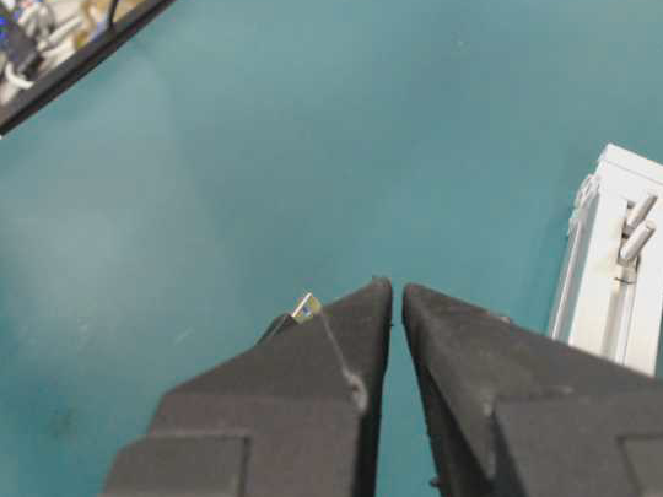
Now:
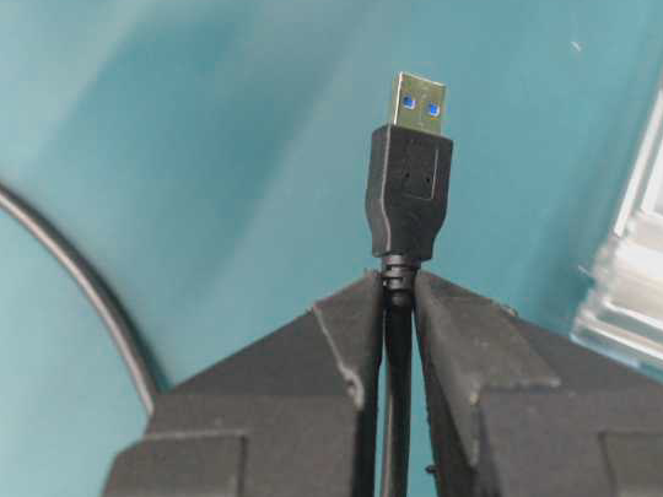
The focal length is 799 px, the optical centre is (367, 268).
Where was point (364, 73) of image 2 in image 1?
out of view
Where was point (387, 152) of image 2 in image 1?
moved
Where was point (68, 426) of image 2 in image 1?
out of view
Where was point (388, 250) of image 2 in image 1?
moved
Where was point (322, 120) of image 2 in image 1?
out of view
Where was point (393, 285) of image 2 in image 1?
moved
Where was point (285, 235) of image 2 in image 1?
out of view
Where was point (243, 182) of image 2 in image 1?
out of view
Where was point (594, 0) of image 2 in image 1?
out of view
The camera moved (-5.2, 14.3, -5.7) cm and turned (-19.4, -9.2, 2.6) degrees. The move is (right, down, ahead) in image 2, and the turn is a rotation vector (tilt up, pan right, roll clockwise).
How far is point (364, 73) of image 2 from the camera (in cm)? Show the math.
Match in image 1: out of view, so can't triangulate
Depth by eye ≈ 25.6 cm
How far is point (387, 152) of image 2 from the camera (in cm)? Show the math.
Match in image 1: it moved, so can't triangulate
Depth by eye ≈ 14.3 cm
